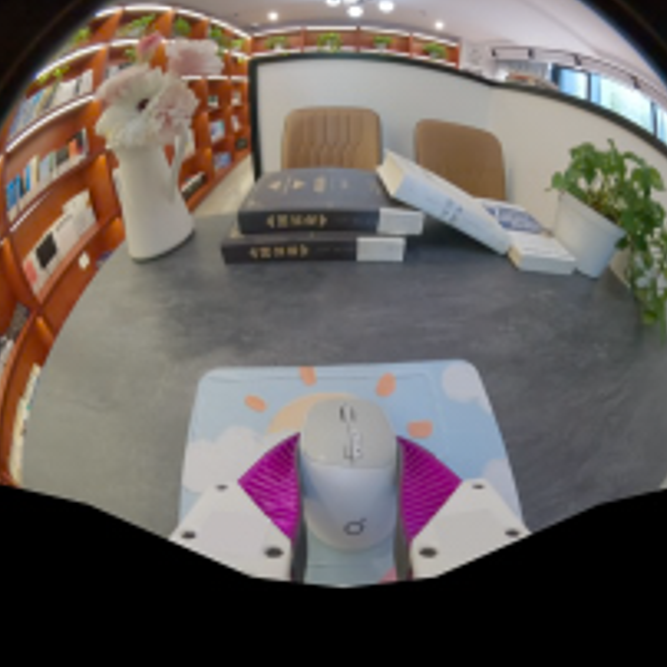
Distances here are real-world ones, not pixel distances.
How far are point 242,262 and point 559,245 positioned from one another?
51.8 cm

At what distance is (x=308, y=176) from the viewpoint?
40.0 centimetres

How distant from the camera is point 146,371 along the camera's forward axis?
9.57 inches

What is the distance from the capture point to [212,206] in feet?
8.029

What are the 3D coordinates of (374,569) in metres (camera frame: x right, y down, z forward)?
(0.025, 0.154, 0.137)

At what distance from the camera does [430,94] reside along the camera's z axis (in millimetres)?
901

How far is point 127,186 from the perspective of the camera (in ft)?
0.984

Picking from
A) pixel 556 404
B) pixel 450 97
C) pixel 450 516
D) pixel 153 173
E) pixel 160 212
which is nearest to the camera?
pixel 450 516

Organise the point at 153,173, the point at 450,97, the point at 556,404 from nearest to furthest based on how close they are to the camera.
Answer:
the point at 556,404 < the point at 153,173 < the point at 450,97

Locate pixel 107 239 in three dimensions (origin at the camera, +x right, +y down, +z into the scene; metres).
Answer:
(-1.465, -0.587, 1.334)

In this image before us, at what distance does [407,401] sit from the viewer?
22.5cm

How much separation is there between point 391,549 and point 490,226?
40.4cm

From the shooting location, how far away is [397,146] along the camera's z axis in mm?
1121

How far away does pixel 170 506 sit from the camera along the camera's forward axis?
6.33 inches

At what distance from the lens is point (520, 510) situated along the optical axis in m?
0.152

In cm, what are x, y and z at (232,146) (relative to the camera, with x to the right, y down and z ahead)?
(-138.3, -248.8, 310.7)

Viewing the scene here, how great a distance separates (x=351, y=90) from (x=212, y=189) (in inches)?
92.65

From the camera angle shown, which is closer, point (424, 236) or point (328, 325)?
point (328, 325)

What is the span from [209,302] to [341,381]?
0.181m

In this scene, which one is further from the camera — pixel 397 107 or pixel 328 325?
pixel 397 107

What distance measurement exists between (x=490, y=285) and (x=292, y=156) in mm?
1030

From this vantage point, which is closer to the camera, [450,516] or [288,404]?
[450,516]

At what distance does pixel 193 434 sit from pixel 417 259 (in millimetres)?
330
